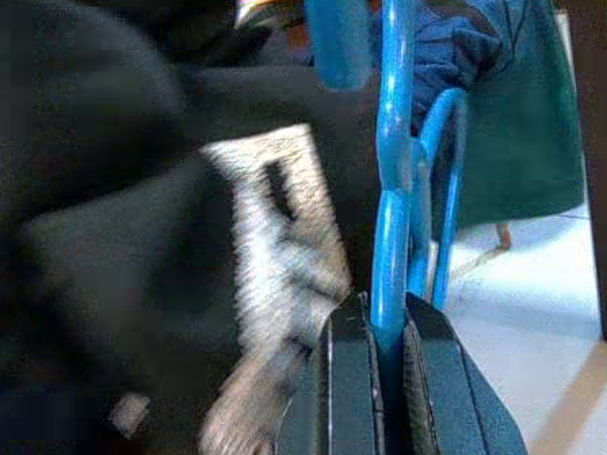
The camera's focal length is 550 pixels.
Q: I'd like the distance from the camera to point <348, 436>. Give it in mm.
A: 68 mm
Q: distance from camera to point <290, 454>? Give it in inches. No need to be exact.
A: 3 in
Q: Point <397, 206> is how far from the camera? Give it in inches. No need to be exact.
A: 4 in
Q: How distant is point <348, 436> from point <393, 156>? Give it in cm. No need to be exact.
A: 5 cm
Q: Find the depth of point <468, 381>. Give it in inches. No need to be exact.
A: 3 in
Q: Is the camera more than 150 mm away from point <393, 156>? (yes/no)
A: No
